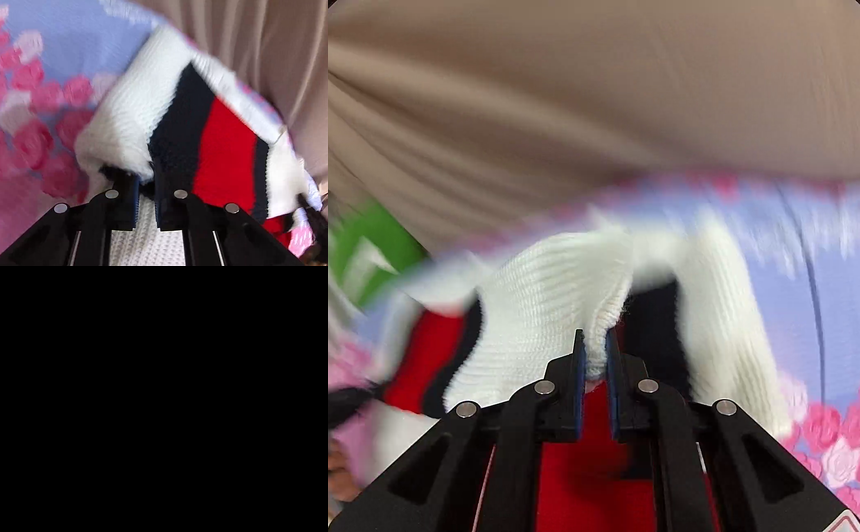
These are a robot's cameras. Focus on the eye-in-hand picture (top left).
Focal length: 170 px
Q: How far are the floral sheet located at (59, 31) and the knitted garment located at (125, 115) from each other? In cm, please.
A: 13.3
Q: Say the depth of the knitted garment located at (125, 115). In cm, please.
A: 13.0
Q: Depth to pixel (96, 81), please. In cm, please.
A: 14.7
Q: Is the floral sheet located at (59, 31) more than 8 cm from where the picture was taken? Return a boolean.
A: True
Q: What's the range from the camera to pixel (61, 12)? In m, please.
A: 0.144
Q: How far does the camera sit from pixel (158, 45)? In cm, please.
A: 18.7
